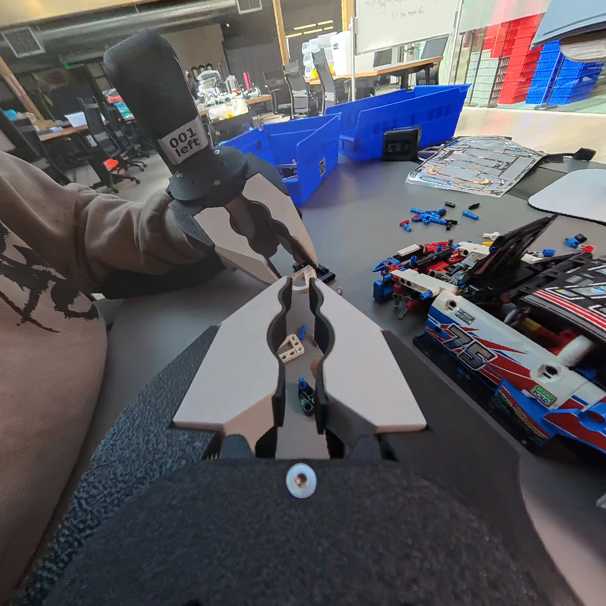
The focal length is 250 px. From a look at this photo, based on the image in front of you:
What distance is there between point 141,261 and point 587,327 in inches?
17.20

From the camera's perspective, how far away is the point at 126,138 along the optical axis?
4490mm

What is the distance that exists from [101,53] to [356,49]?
219.12 inches

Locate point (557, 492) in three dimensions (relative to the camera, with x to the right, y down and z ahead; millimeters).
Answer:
(134, 100, 134)

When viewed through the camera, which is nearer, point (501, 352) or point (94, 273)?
point (501, 352)

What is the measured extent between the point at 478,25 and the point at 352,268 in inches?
225.68

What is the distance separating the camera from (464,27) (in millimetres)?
3830

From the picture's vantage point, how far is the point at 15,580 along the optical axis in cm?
14.5

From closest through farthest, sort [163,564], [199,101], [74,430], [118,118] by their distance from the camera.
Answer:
[163,564]
[74,430]
[199,101]
[118,118]

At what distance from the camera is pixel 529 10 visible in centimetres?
312.5

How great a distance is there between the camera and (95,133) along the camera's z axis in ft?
11.049

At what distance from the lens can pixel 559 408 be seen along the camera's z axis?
0.134m

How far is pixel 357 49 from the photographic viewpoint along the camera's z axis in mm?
2327

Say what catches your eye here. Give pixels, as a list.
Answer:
- held panel [303,277]

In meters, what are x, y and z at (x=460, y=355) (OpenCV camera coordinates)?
(0.116, 0.039, 0.187)

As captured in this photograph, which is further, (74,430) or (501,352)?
(74,430)

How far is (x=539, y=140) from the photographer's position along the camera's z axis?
2.505 m

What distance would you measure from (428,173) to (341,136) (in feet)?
0.941
